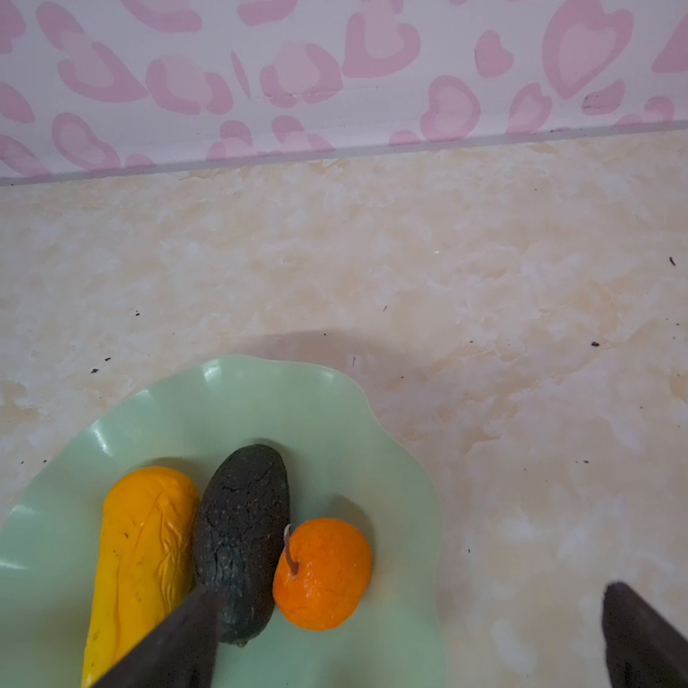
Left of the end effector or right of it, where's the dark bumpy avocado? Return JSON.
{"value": "left"}
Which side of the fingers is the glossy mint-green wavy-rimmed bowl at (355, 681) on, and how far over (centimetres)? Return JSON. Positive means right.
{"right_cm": -2.3}
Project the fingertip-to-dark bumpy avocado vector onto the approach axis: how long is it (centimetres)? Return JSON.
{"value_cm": 9.8}
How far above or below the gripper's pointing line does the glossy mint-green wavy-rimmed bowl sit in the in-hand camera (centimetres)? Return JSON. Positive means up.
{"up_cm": -12.9}
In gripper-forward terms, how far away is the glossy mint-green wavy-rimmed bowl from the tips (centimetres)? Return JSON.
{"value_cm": 5.5}
